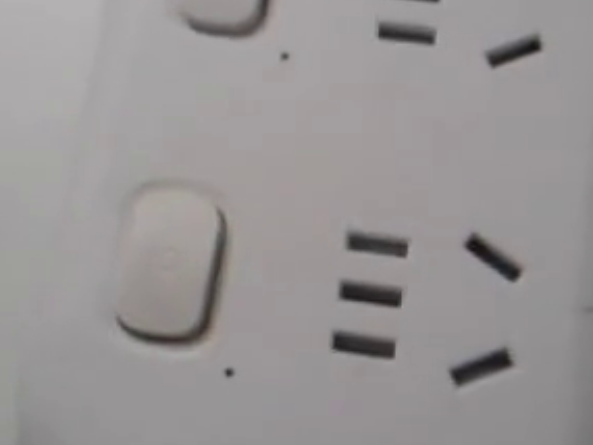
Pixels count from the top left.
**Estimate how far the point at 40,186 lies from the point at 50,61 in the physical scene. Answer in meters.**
About 0.021 meters.

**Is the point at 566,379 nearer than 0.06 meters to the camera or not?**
no

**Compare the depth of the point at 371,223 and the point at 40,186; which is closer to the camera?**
Closer: the point at 371,223

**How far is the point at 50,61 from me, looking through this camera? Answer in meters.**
It's roughly 0.164 meters from the lens.

